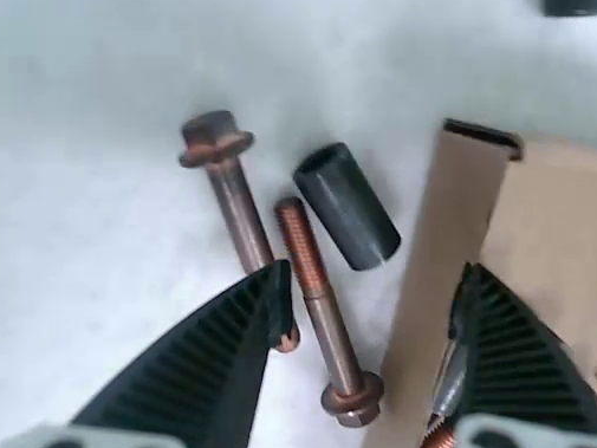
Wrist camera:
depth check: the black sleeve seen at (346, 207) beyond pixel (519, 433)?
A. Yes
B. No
A.
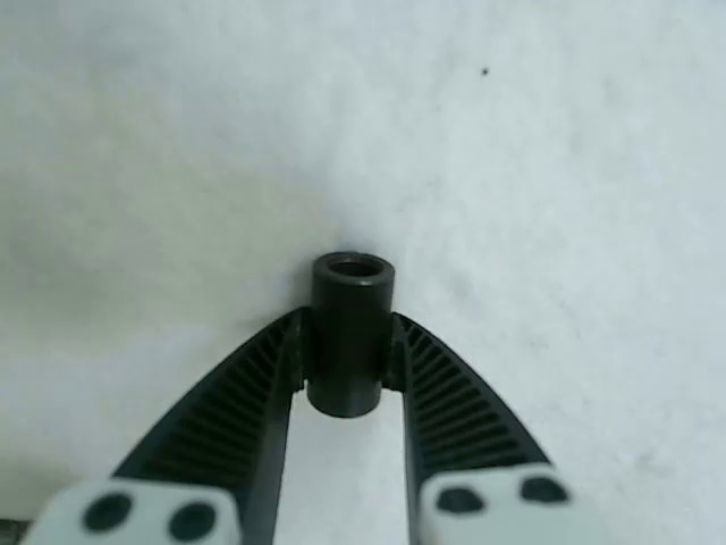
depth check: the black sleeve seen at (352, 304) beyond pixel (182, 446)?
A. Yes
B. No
A.
